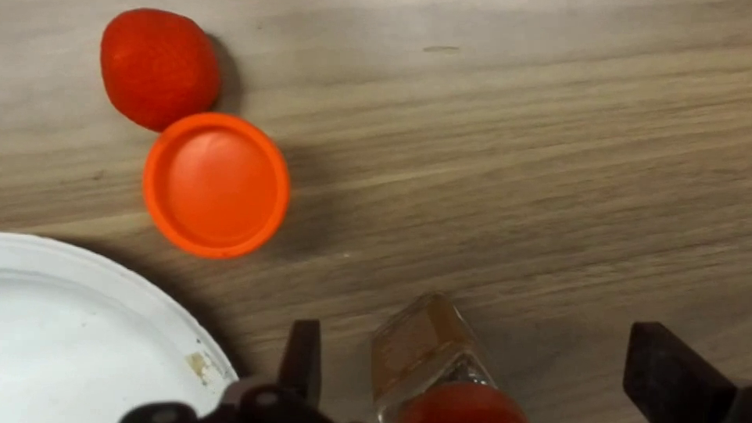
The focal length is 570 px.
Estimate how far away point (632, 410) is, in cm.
27.9
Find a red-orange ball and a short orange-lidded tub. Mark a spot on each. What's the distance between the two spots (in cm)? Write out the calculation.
Red-orange ball: at (158, 67), depth ≈ 20.2 cm
Short orange-lidded tub: at (216, 185), depth ≈ 20.4 cm
Offset across the image ≈ 4.6 cm
Depth offset = 20.4 − 20.2 = 0.2 cm
Straight-line distance = √(offset across the image² + depth offset²) = √(4.6² + 0.2²) = 4.6 cm
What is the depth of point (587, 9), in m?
0.240
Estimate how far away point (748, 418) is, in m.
0.107
